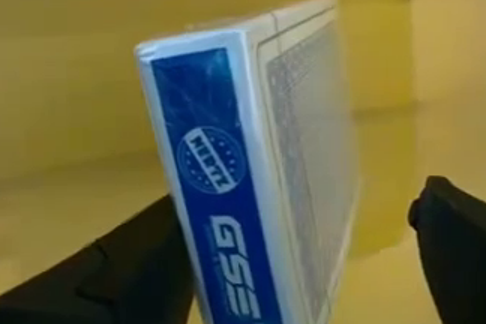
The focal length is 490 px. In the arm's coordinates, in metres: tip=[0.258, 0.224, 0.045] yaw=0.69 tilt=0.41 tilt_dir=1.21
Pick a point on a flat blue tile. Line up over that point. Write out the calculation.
Flat blue tile: pixel (252, 216)
Going straight down, the gripper lands at: (235, 149)
Error right in the picture ≈ -0.022 m, ignoring height (the point only appears right of the landing spot because of the viewpoint)
Error up in the picture ≈ 0.008 m, ignoring height (the point only appears below the landing spot because of the viewpoint)
Picture right, in the arm's axes = (cos(yaw), sin(yaw)) = (cos(0.69), sin(0.69)) = (0.771, 0.637)
Picture up, in the arm's axes = (-sin(yaw), cos(yaw)) = (-0.637, 0.771)
Move = error right · picture right + error up · picture up = -0.022 · (0.771, 0.637) + 0.008 · (-0.637, 0.771) = (-0.022, -0.008) m
Goal = tip + move = (0.258, 0.224) + (-0.022, -0.008) = (0.236, 0.216) m
Distance to move = √((-0.022)² + (-0.008)²) = 0.023 m
Lined up before the move (within 0.02 m)? 0.023 ≥ 0.02, so no
